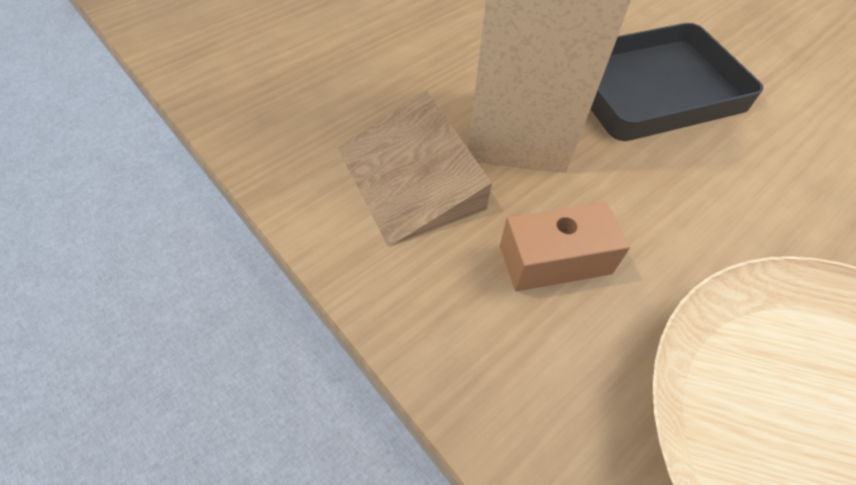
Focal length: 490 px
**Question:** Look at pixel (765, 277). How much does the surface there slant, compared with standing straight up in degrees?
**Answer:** 46°

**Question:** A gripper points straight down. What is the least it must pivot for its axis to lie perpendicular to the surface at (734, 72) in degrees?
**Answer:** 90°

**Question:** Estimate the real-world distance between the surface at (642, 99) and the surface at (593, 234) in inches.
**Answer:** 7 inches

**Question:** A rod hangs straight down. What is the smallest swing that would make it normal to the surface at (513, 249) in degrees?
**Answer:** 88°

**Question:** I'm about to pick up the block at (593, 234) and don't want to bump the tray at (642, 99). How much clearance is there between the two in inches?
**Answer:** 4 inches

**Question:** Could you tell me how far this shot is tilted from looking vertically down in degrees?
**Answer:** 34°

